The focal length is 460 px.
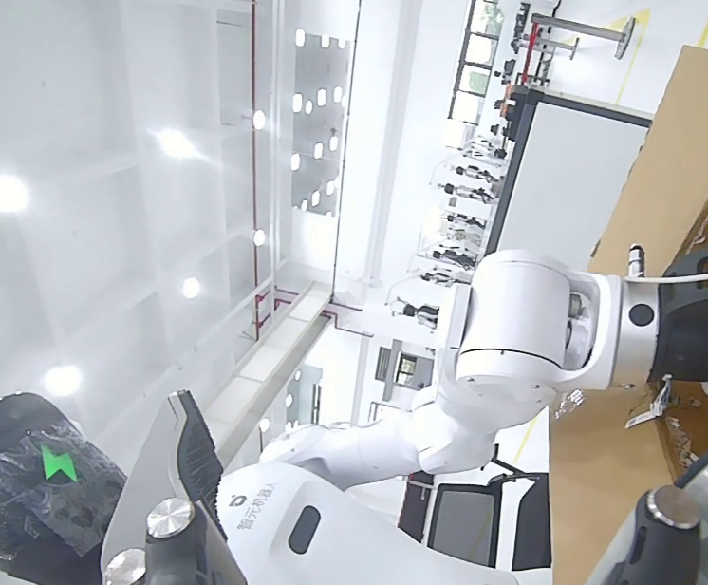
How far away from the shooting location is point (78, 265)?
4.147 meters

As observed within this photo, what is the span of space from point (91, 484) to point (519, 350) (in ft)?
1.680

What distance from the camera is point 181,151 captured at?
4818 millimetres

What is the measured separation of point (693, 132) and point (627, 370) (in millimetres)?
230

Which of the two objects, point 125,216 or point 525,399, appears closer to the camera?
point 525,399

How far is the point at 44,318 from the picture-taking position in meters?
3.964

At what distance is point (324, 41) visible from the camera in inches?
213.64

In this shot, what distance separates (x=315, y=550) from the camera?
47.4 cm

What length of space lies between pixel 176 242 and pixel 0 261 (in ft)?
5.037

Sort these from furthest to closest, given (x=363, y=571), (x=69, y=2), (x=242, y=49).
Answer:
(x=242, y=49) → (x=69, y=2) → (x=363, y=571)

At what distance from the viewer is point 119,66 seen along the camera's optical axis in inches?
162.30

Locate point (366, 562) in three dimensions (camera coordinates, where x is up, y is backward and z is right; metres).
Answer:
(-0.298, -0.475, 0.011)

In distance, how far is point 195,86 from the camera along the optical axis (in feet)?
15.623

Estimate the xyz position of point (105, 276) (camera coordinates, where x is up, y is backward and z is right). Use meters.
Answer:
(0.079, -4.377, -2.186)

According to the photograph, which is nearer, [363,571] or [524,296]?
[524,296]

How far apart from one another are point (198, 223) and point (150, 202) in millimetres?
590

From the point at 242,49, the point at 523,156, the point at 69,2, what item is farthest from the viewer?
the point at 242,49

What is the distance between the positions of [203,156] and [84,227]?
4.568ft

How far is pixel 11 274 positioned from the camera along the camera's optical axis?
12.236 feet

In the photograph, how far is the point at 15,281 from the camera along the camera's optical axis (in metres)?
3.754

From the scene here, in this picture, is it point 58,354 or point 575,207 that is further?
point 58,354

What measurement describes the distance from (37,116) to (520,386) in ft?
14.265

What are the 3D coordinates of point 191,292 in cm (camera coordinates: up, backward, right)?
(-8.7, -522.3, -174.5)
